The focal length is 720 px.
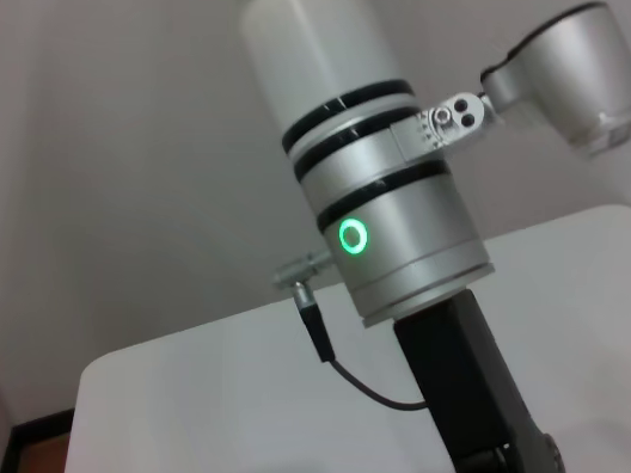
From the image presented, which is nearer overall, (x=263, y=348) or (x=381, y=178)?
(x=381, y=178)

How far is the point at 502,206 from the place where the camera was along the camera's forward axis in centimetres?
95.2

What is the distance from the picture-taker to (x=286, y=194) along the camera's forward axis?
1.278 meters

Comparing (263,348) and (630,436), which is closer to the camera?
(630,436)

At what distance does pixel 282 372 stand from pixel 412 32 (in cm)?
59.7

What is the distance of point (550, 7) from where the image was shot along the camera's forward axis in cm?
72.1

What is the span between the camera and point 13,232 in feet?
4.645

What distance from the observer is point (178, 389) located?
0.617m

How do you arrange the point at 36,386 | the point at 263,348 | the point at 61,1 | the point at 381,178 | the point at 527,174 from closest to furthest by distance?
the point at 381,178 → the point at 263,348 → the point at 527,174 → the point at 61,1 → the point at 36,386

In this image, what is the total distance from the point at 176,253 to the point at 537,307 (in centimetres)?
90.5

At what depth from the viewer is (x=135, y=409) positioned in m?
0.607

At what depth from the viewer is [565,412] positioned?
483 millimetres

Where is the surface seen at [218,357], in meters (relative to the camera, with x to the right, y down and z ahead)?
(-0.087, 0.108, 0.647)

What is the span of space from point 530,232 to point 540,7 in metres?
0.228

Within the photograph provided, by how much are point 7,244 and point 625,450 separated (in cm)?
127.3

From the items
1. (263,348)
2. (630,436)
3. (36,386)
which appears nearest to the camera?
(630,436)

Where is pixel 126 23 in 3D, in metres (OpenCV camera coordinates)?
(-0.288, -0.326, 1.129)

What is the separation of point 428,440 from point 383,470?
38 millimetres

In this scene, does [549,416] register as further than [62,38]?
No

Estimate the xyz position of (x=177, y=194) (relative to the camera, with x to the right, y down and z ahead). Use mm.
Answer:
(-246, -76, 1305)

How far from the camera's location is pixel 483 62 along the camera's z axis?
0.874 metres

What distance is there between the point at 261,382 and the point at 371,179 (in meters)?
0.352

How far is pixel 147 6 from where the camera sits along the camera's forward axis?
3.636 feet
